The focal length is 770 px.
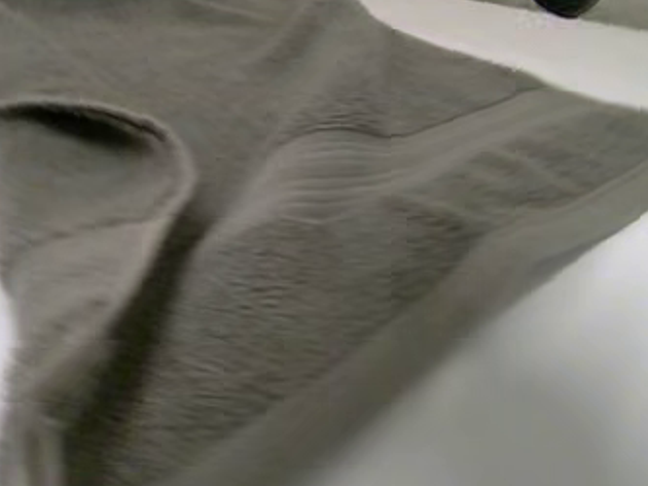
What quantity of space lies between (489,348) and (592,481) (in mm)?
49

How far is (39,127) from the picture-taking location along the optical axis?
0.313 meters

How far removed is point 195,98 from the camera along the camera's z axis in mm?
368

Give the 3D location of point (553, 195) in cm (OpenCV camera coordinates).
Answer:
(9.3, -2.0, 32.2)

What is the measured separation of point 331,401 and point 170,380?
0.139 ft

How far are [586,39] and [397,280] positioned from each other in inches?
16.64

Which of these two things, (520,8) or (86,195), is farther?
(520,8)

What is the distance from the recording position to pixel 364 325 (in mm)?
232

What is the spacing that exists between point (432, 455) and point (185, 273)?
0.311 feet

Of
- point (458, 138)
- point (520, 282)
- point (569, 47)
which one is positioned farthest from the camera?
point (569, 47)

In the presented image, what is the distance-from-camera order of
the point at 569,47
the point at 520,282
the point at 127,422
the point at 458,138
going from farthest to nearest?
the point at 569,47 > the point at 458,138 > the point at 520,282 > the point at 127,422

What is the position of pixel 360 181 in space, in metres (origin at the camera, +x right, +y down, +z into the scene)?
(0.014, -0.025, 0.307)

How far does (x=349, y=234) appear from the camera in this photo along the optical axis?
26.8 cm

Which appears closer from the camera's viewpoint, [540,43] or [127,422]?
[127,422]

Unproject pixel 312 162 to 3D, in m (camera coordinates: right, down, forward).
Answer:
(-0.005, -0.033, 0.316)

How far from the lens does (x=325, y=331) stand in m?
0.226

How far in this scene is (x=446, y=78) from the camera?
44.0 cm

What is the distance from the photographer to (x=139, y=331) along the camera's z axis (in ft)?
0.697

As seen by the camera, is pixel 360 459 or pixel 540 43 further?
pixel 540 43

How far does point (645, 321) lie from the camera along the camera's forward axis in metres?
0.252

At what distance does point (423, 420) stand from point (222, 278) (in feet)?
0.246

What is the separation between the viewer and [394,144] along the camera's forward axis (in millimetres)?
347

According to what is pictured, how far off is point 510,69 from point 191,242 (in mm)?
291
